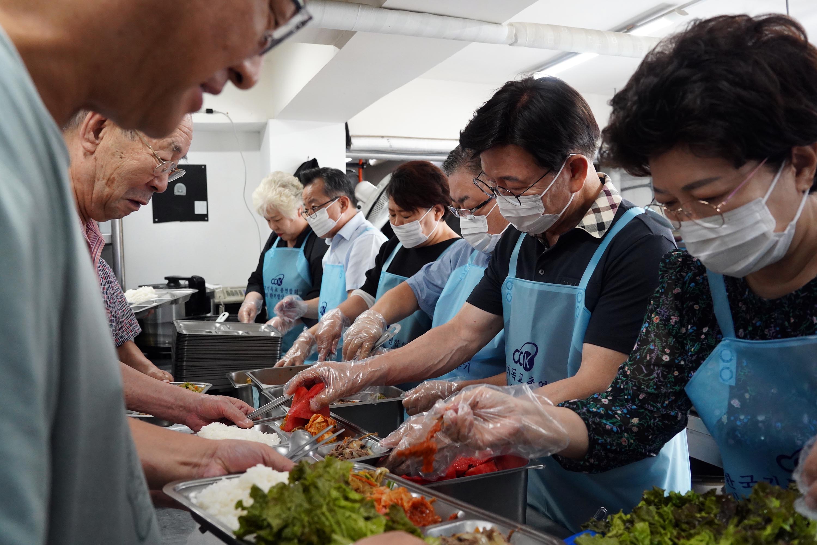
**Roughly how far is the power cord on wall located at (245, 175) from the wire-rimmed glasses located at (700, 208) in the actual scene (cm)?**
Around 329.4 centimetres

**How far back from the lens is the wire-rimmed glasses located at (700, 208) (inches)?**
Around 37.4 inches

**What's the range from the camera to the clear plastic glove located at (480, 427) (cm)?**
Around 103.0 centimetres

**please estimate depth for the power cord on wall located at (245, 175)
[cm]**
Around 399.6 centimetres

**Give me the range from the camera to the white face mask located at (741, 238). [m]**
Around 0.924 metres

